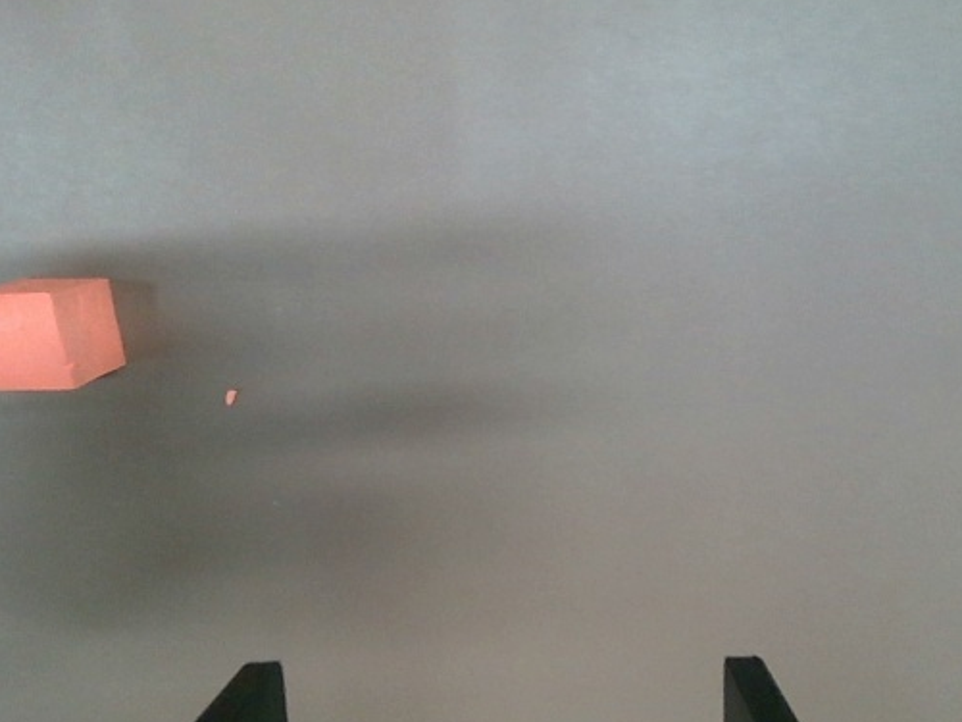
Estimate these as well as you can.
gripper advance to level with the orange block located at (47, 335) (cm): 30
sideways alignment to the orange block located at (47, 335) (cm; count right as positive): -30
